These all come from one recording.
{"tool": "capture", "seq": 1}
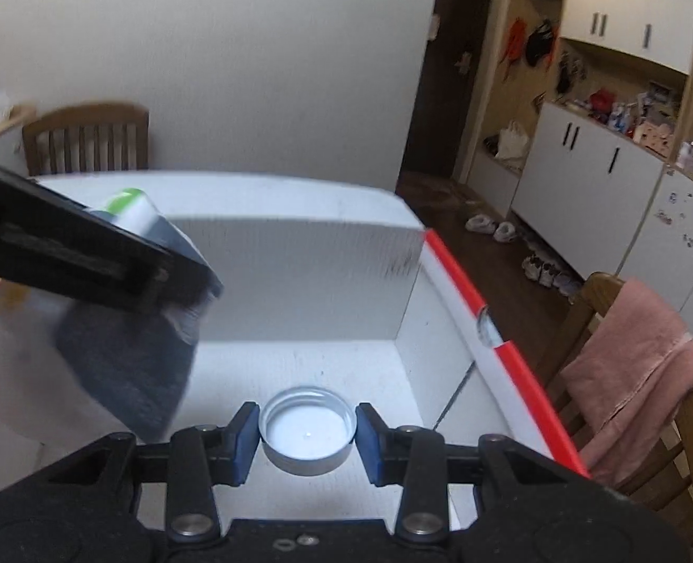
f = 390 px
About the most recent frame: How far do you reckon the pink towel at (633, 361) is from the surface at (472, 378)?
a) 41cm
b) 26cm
a
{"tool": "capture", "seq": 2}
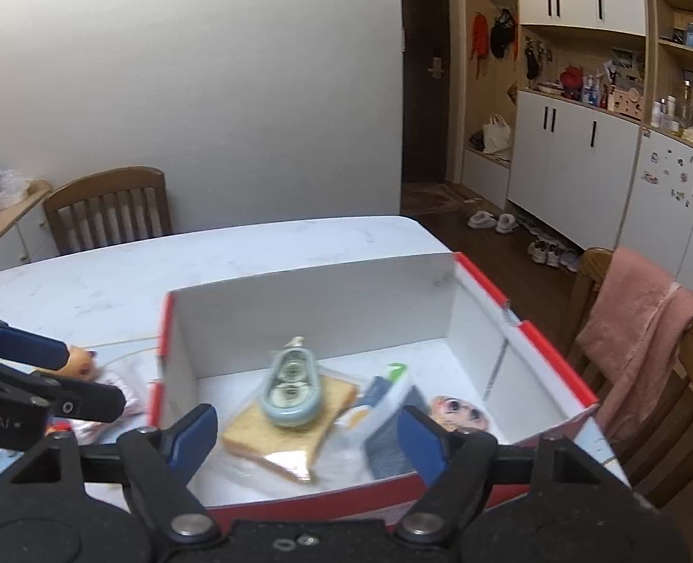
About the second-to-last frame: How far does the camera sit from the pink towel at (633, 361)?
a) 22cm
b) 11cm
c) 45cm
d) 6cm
c
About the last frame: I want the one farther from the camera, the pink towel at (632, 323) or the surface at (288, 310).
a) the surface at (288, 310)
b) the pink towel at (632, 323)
b
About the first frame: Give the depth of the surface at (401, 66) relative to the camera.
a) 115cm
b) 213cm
a
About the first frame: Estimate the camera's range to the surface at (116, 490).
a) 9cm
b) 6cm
b
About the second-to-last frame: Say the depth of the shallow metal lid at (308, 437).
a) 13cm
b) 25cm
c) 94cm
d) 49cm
a
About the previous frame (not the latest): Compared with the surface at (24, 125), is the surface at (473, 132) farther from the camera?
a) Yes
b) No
a
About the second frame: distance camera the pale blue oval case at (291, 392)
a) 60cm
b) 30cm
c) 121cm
b
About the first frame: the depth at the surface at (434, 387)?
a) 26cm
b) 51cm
a
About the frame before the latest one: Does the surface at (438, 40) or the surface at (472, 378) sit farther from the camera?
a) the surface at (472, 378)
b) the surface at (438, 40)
b
